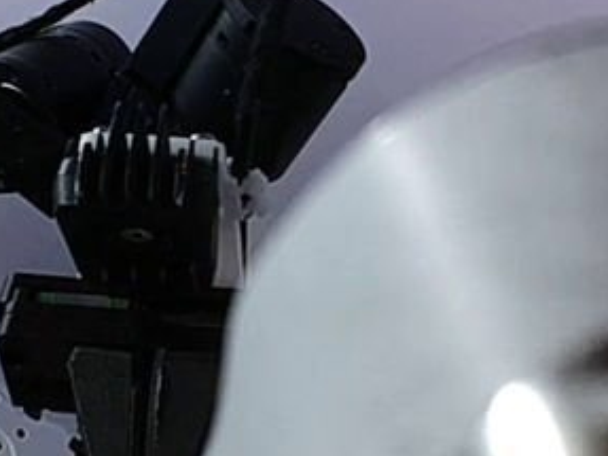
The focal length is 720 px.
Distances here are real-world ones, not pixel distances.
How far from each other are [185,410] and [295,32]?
0.127 meters

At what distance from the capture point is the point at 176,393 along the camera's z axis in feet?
0.634

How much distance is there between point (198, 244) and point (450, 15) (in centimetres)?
42.9

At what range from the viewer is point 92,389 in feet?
0.622

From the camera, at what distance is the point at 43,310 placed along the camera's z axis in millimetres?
204

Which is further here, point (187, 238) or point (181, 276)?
point (181, 276)

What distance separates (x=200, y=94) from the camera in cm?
24.8

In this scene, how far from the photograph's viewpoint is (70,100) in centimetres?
26.8

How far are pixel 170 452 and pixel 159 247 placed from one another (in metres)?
0.058

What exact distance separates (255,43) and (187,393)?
11.3 centimetres

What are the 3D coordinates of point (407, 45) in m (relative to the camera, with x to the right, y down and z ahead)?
(0.080, -0.142, 0.546)

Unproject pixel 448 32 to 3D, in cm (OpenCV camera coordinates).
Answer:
(11.2, -15.2, 54.2)

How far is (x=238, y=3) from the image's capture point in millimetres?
235

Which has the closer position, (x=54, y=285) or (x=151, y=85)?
(x=54, y=285)

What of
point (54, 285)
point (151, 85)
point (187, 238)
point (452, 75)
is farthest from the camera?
point (452, 75)

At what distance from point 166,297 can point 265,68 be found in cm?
8.2

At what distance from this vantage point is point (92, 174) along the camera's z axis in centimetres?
14.6

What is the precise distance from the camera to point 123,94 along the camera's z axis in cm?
26.3

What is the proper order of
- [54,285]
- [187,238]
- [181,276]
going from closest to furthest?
[187,238] → [181,276] → [54,285]

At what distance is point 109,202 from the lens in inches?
5.75

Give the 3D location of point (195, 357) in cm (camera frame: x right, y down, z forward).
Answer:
(-3.0, 3.6, 20.0)

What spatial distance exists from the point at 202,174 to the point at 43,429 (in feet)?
1.142

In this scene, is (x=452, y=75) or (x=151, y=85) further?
(x=452, y=75)
